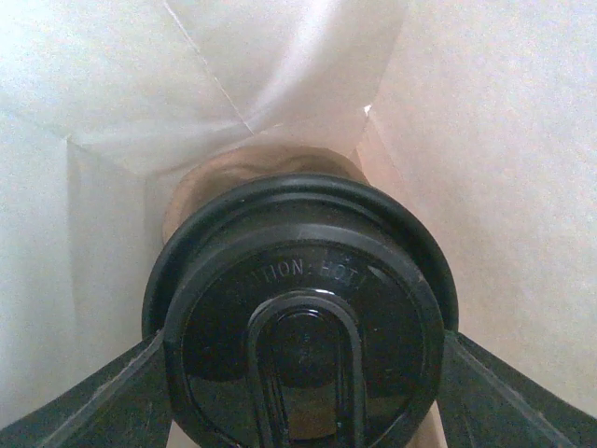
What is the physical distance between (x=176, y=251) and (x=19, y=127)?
124 millimetres

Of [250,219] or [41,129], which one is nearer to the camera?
[250,219]

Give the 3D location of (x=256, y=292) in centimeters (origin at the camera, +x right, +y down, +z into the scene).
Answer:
(-0.9, 1.6, 8.7)

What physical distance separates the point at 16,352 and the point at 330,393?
0.454 feet

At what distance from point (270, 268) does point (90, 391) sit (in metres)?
0.043

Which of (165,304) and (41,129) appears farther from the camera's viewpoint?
(41,129)

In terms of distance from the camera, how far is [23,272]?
0.157m

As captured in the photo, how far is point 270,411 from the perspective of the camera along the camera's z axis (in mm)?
90

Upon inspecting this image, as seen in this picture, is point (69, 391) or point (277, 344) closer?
point (69, 391)

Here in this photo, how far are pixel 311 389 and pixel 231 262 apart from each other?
0.129 ft

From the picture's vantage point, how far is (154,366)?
0.088 m

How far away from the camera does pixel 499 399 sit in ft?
0.227

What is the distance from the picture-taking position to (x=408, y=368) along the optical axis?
0.305ft

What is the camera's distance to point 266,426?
0.292ft

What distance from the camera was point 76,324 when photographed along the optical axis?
16.8 centimetres

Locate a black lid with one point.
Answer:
[303, 299]

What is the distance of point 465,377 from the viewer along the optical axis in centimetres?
8.3

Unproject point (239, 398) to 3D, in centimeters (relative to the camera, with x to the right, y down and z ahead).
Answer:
(-1.4, 4.4, 9.3)

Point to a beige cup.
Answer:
(210, 183)
